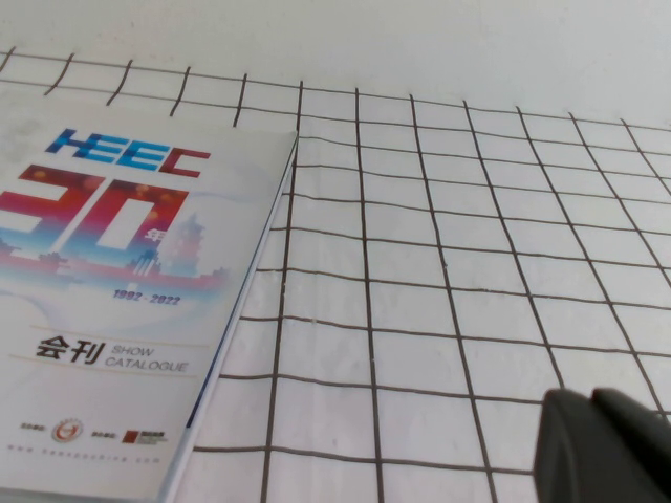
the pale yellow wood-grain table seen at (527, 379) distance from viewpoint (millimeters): Can't see any pale yellow wood-grain table.
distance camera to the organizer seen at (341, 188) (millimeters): Not in frame.
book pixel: (116, 294)
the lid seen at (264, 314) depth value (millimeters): Not in the image.
